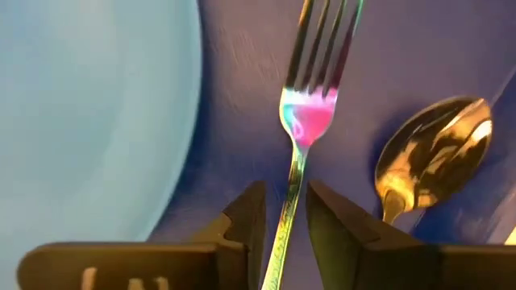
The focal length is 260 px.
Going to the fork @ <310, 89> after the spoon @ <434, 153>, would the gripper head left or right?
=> left
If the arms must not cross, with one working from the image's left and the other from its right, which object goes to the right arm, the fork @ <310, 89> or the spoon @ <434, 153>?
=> the spoon
